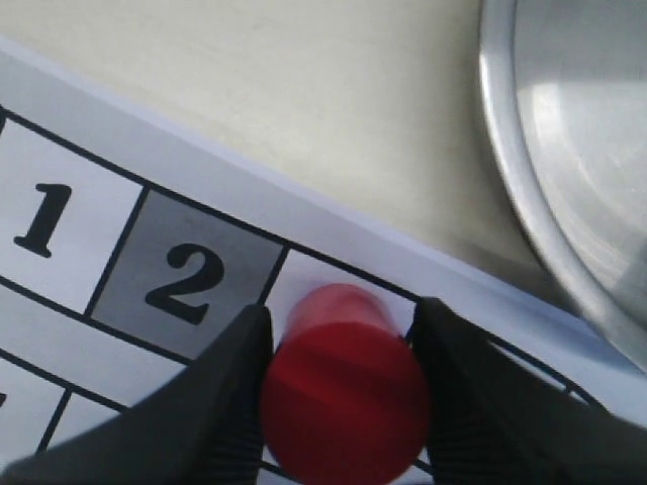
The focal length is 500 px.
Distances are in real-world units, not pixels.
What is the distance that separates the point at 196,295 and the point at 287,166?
1.91 inches

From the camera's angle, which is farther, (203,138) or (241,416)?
(203,138)

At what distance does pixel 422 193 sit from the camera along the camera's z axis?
15.2 cm

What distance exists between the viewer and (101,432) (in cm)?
6.4

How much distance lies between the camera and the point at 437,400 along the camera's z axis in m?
0.097

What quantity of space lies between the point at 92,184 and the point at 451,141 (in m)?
0.109

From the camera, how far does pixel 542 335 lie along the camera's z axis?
0.503 ft

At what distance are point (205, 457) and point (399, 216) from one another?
0.338ft

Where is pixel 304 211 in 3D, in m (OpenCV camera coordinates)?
(-0.005, -0.003, 0.152)

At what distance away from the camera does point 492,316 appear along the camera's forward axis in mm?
153

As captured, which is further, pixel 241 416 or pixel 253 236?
pixel 253 236

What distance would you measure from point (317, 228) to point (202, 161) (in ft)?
0.133

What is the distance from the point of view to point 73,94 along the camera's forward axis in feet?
0.492

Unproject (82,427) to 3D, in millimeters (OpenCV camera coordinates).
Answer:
(-73, 63, 154)

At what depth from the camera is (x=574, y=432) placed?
0.201 feet

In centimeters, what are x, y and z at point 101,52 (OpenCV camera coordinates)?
(-6.6, -5.1, 15.0)

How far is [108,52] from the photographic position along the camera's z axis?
5.89 inches

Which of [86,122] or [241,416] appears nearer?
[241,416]

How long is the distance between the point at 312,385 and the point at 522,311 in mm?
88

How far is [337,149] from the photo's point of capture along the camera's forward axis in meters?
0.152

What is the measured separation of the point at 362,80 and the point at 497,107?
53mm
